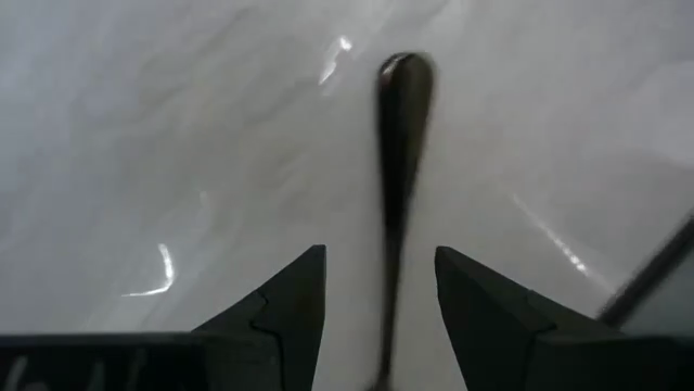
From the lens, the spot at (668,71) is about 15 centimetres away.
The estimated depth of the spot at (395,86) from the camera is 12 centimetres.
Between the spot at (495,153) and the spot at (395,86), the distance is 5 centimetres.
From the viewpoint of this photo, the spot at (495,153) is 14 centimetres away.
Ranking the spot at (131,28) and the spot at (461,47) by depth, the farther comes out as the spot at (461,47).
The camera is separated from the spot at (429,341) by 16 centimetres.
